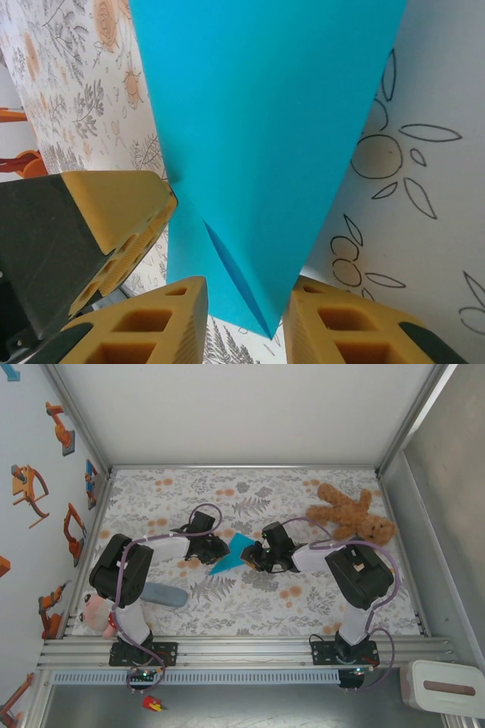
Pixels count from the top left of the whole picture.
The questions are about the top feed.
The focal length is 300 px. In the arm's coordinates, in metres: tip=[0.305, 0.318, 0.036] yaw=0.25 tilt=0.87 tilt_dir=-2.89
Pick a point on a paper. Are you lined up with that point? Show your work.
Paper: at (265, 114)
Going straight down, the gripper lands at: (268, 275)
Gap right in the picture ~ -0.011 m
Gap up in the picture ~ 0.051 m
Picture right, in the arm's axes = (cos(yaw), sin(yaw)) = (cos(0.25), sin(0.25)) = (0.969, 0.247)
Picture up, in the arm's axes = (-sin(yaw), cos(yaw)) = (-0.247, 0.969)
Move = gap right * picture right + gap up * picture up = -0.011 * (0.969, 0.247) + 0.051 * (-0.247, 0.969) = (-0.023, 0.047) m
New position = tip + move = (0.305, 0.318) + (-0.023, 0.047) = (0.282, 0.365) m
Length of the move = sqrt((-0.023)**2 + 0.047**2) = 0.052 m
Lined up (within 0.02 m)? 0.052 >= 0.02, so no
